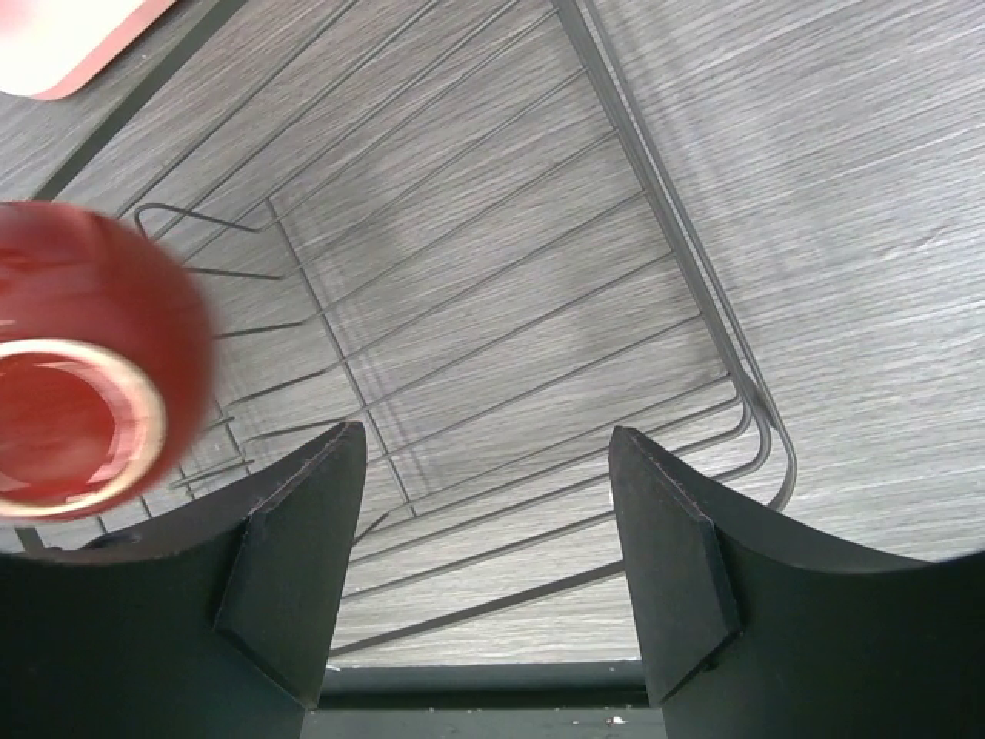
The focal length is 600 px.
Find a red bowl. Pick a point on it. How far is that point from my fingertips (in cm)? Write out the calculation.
Where the fingertips would meet: at (483, 441), depth: about 14.9 cm
Red bowl: at (108, 357), depth: about 18.4 cm
Ahead = object depth - fingertip depth = 18.4 - 14.9 = 3.5 cm
Right of the fingertips: about -11.6 cm
Down from the fingertips: about -2.1 cm
Distance = sqrt(ahead^2 + right^2 + down^2) = sqrt(3.5^2 + (-11.6)^2 + (-2.1)^2) = 12.3 cm
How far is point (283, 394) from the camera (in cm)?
39.7
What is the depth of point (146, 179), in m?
0.41
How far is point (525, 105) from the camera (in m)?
0.30
